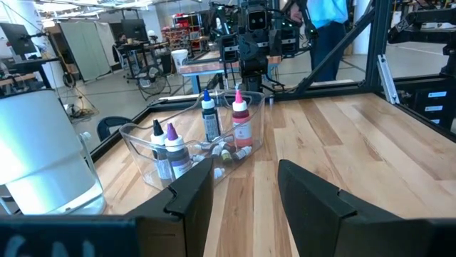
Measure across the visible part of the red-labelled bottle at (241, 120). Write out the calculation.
Real size ≈ 11.2 cm
Endpoints: (238, 90), (244, 146)
Apparent size = √((244 − 238)² + (146 − 90)²) = 56 px
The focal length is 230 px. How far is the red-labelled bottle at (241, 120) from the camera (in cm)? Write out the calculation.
Distance from the camera = focal length × real size ÷ apparent size = 230 × 11.2 ÷ 56 = 46.0 cm
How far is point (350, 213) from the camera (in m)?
0.060
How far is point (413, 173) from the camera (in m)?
0.345
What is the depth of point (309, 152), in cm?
44.4
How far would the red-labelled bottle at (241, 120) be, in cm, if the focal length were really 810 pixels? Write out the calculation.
Distance from the camera = focal length × real size ÷ apparent size = 810 × 11.2 ÷ 56 = 162.0 cm
